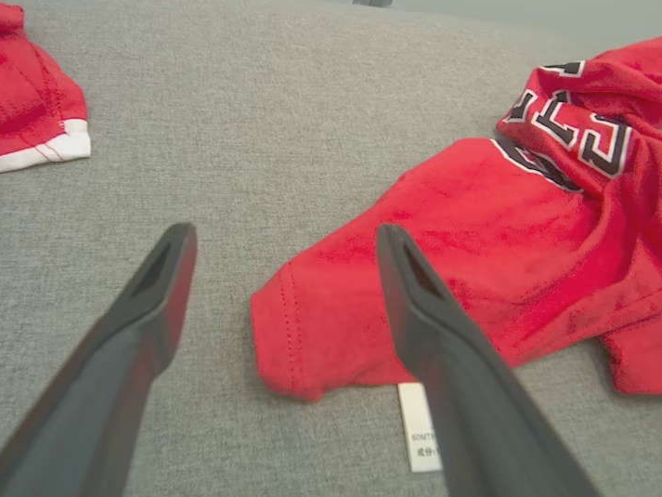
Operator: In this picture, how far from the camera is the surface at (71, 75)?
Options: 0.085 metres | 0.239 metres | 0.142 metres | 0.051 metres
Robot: 0.239 metres
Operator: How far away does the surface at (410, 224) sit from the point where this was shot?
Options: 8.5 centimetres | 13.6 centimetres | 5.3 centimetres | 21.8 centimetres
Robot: 21.8 centimetres
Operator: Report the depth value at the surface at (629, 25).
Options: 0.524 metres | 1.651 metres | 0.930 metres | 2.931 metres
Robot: 0.930 metres
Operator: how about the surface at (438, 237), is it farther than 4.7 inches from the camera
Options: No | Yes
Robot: Yes
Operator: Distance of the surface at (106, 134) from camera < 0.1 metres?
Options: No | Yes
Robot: No
